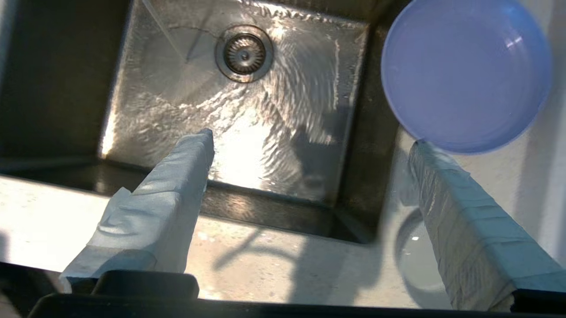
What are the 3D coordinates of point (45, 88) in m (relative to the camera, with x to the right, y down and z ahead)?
(-0.366, -0.111, 0.431)

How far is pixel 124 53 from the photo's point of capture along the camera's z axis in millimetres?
587

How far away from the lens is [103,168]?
20.13 inches

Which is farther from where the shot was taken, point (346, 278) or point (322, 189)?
point (322, 189)

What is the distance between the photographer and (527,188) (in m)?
0.360

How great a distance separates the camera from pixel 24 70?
0.394m

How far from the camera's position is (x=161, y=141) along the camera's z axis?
0.587 metres

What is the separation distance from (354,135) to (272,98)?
7.27 inches

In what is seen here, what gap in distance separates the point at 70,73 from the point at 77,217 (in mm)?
271

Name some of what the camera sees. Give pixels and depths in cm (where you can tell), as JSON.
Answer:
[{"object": "plate", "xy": [464, 70], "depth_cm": 34.7}, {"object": "wet ring", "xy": [416, 260]}]

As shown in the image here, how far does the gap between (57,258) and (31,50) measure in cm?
29.4

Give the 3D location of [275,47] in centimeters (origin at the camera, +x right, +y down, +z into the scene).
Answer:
(-1.7, -24.0, 59.7)

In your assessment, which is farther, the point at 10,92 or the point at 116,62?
the point at 116,62

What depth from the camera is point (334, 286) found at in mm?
346

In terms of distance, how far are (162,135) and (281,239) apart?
374 mm

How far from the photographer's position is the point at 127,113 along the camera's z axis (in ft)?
1.928

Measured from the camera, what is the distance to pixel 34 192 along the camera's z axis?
13.55 inches
